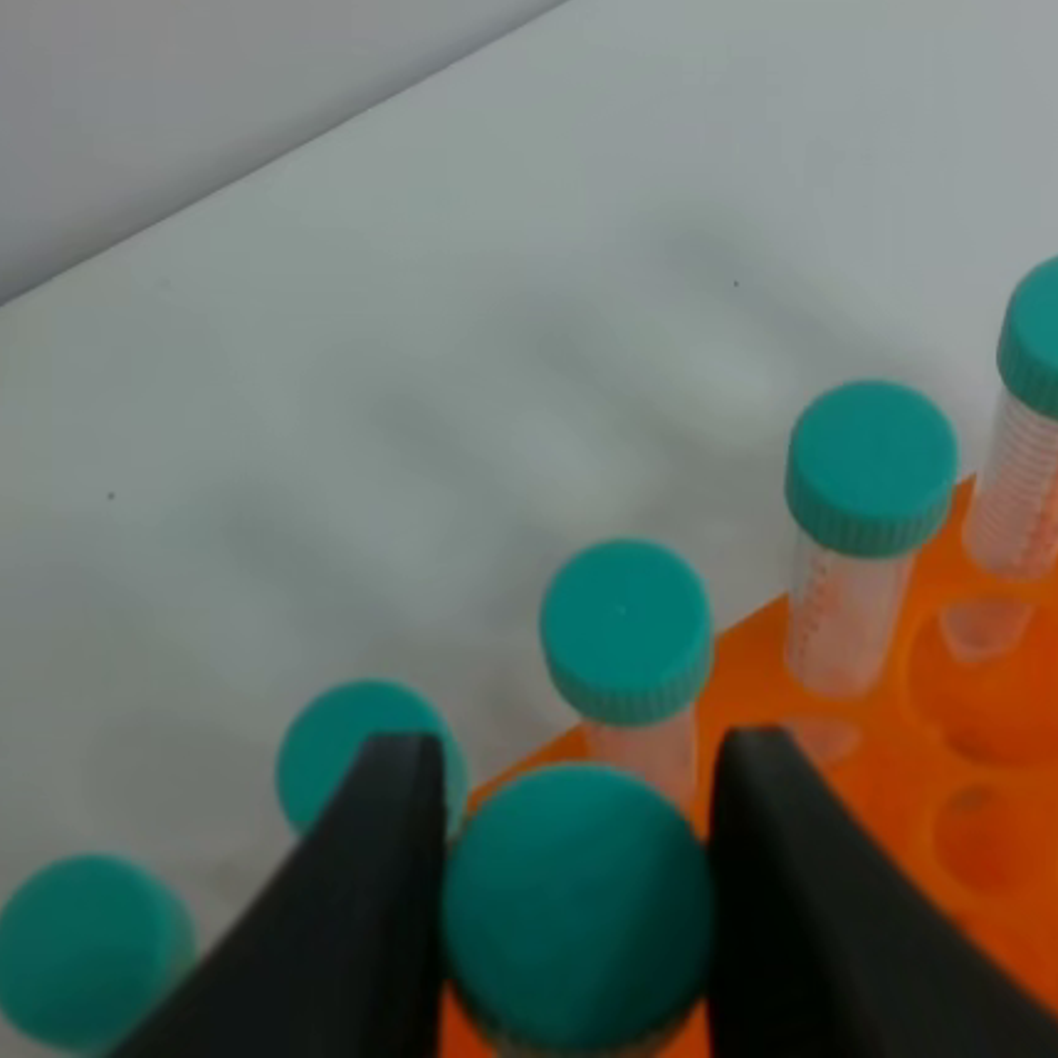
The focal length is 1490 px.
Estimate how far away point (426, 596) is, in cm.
30.9
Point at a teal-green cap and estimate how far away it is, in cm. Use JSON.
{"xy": [579, 891], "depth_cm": 10.6}
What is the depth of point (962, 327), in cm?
33.3
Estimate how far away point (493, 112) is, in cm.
37.6
